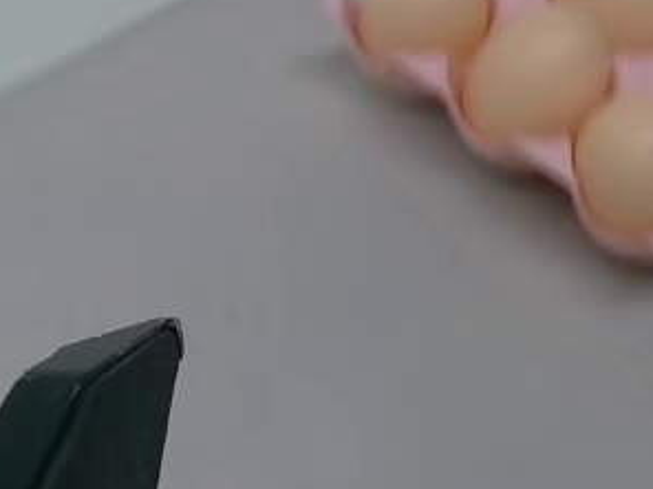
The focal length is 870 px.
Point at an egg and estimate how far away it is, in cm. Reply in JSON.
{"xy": [539, 75], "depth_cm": 23.1}
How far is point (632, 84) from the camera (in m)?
0.241
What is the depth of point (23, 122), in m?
0.257
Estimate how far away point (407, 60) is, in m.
0.244
